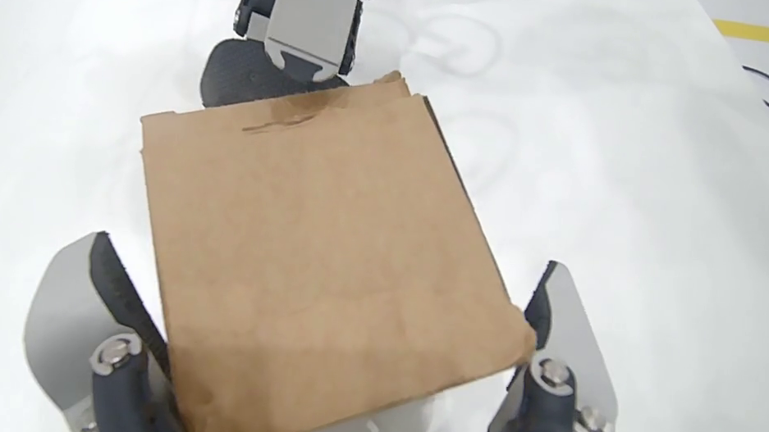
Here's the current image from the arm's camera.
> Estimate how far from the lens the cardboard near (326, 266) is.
10.0 cm
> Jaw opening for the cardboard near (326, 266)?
8.7 cm
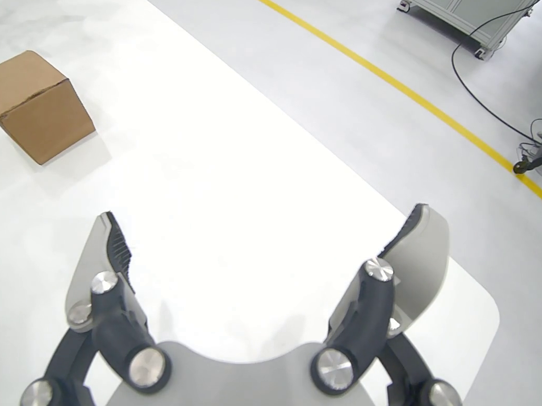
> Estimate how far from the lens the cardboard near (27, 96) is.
24.1 cm
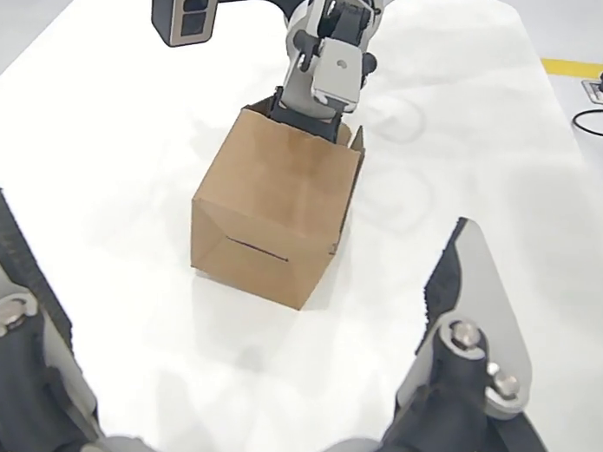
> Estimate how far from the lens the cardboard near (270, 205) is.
22.8 cm
